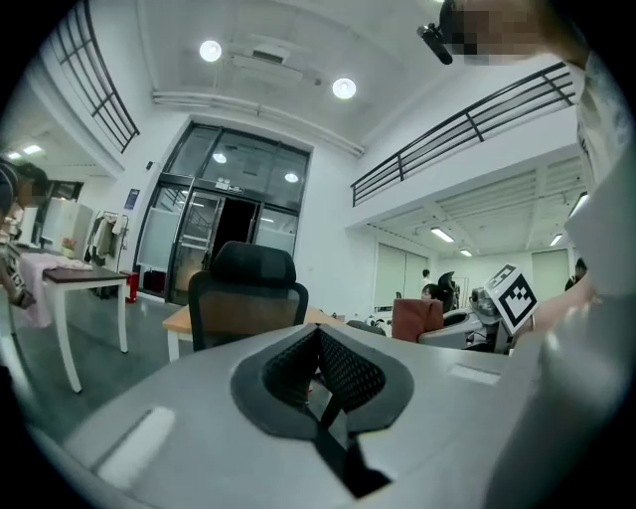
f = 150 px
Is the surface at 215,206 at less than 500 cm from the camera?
Yep.
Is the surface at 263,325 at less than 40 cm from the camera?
Nope.
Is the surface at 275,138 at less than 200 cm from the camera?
Nope.
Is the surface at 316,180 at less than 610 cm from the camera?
Yep.
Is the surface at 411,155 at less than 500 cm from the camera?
Yep.
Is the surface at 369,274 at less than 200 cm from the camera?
Nope.
